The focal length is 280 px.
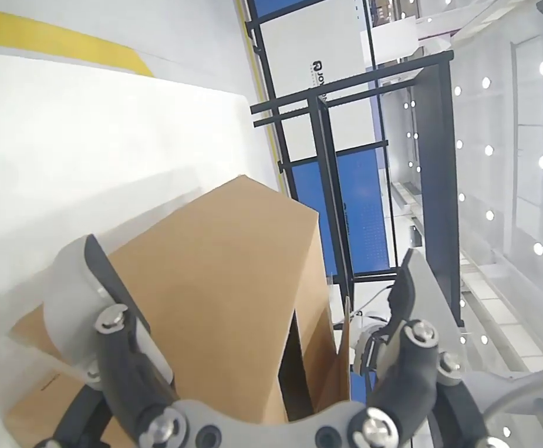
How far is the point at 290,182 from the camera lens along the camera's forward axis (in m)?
3.32

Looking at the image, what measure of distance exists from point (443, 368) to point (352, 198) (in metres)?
3.27

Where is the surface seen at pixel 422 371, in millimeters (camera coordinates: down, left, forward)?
(38, -40, 70)

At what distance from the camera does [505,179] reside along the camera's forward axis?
4754mm

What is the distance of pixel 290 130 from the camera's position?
3194mm

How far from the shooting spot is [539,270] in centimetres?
436.9

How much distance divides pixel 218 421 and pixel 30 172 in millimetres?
211

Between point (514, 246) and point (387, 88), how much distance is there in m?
5.46

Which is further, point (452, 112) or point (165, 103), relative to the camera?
point (452, 112)

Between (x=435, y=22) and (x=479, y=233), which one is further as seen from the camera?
(x=479, y=233)

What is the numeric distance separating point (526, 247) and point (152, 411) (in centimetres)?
626.2

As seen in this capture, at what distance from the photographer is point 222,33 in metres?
2.25

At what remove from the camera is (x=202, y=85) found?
71.54 inches

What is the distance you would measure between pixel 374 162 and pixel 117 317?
3241 millimetres

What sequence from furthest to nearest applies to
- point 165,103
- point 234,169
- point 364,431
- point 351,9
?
point 351,9 > point 234,169 > point 165,103 > point 364,431

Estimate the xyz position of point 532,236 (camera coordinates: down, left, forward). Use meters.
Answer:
(0.199, -4.306, 4.408)

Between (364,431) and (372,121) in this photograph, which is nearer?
(364,431)

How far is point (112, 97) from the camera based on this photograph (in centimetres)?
27.0

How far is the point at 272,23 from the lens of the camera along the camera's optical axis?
2.83 metres

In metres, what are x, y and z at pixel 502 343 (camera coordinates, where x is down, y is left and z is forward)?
(1.981, -3.849, 4.371)

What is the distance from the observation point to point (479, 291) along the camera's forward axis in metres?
4.89

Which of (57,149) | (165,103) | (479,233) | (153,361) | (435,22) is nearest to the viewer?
(153,361)

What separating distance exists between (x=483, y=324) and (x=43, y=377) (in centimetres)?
627.3
